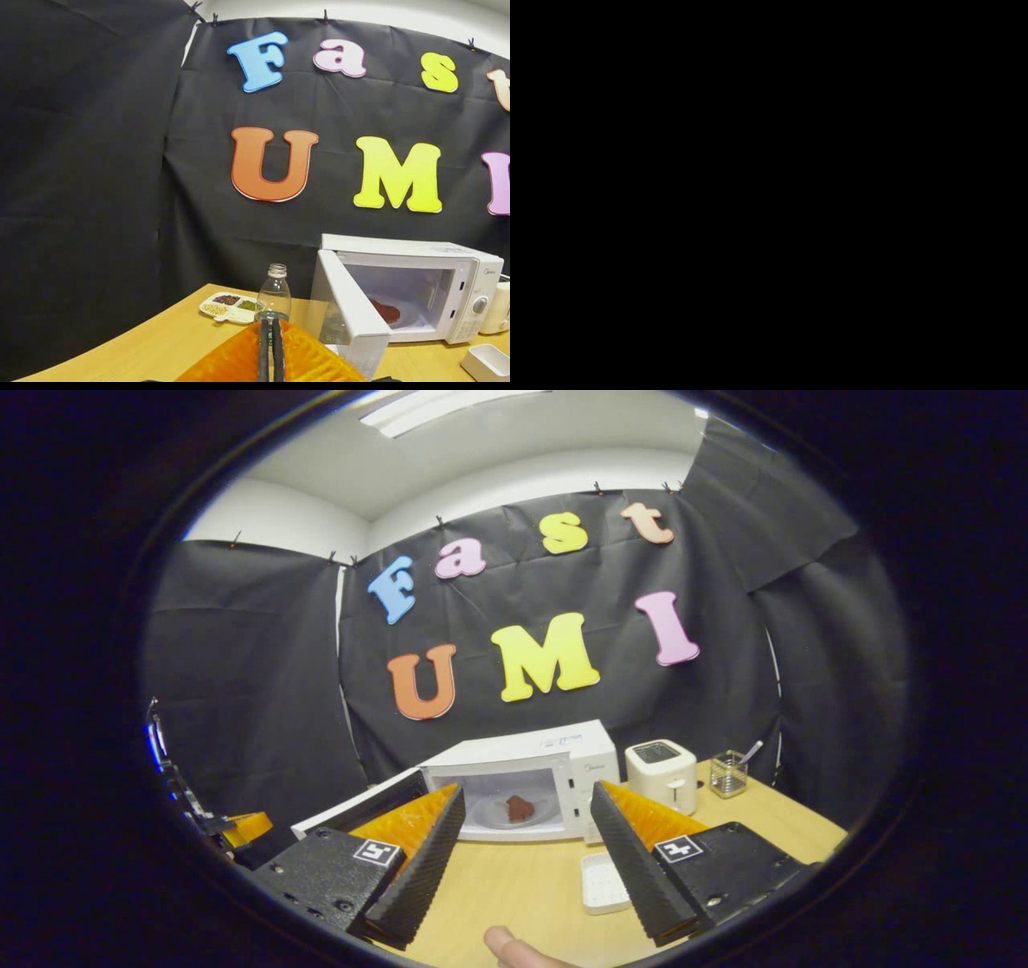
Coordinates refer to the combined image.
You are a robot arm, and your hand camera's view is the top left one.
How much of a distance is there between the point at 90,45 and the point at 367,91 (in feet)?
3.286

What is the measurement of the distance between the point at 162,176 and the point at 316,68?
0.766 m

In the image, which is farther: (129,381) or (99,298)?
(99,298)

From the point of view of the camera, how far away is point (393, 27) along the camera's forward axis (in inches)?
34.41

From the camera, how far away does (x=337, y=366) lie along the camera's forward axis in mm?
84

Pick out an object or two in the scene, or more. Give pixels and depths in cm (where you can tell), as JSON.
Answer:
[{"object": "white microwave", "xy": [412, 279]}, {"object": "clear bottle", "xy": [272, 290]}, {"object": "divided snack tray", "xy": [226, 307], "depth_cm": 59.7}]

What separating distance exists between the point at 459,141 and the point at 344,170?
1.650 ft

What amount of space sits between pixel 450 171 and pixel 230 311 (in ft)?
2.967

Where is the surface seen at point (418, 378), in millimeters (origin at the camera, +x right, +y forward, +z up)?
(278, 274, -371)

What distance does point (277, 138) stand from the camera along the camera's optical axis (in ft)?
3.000

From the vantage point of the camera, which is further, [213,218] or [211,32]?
[211,32]

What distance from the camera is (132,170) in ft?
2.598

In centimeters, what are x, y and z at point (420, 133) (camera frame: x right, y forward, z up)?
(61.3, 82.3, 25.6)

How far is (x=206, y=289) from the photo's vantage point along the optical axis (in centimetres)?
74.2

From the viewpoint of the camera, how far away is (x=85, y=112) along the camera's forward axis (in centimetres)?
62.3

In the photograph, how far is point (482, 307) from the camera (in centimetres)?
33.4

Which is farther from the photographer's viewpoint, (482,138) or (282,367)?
(482,138)

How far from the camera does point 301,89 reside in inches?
36.95
